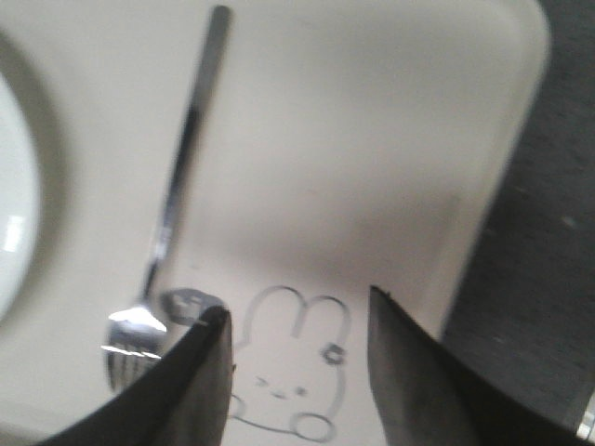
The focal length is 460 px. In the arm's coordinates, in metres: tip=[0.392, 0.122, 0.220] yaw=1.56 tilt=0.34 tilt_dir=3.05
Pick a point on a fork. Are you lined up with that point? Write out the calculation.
Fork: at (137, 336)
Spot straight below the gripper: (298, 276)
Offset right in the image ≈ -0.075 m
Offset up in the image ≈ -0.025 m
Image right, in the arm's axes = (cos(yaw), sin(yaw)) = (cos(1.56), sin(1.56)) = (0.011, 1.000)
Image up, in the arm's axes = (-sin(yaw), cos(yaw)) = (-1.000, 0.011)
Move = offset right × image right + offset up × image up = -0.075 × (0.011, 1.000) + (-0.025) × (-1.000, 0.011) = (0.024, -0.075) m
Goal = tip + move = (0.392, 0.122) + (0.024, -0.075) = (0.416, 0.047) m
Distance to move = √(0.024² + (-0.075)²) = 0.079 m
Lined up (within 0.02 m)? 0.079 ≥ 0.02, so no
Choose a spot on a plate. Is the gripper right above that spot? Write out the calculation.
Plate: at (19, 180)
Spot straight below the gripper: (298, 276)
Offset right in the image ≈ -0.117 m
Offset up in the image ≈ 0.047 m
Image right, in the arm's axes = (cos(yaw), sin(yaw)) = (cos(1.56), sin(1.56)) = (0.011, 1.000)
Image up, in the arm's axes = (-sin(yaw), cos(yaw)) = (-1.000, 0.011)
Move = offset right × image right + offset up × image up = -0.117 × (0.011, 1.000) + 0.047 × (-1.000, 0.011) = (-0.048, -0.116) m
Goal = tip + move = (0.392, 0.122) + (-0.048, -0.116) = (0.344, 0.006) m
Distance to move = √((-0.048)² + (-0.116)²) = 0.126 m
Lined up (within 0.02 m)? 0.126 ≥ 0.02, so no
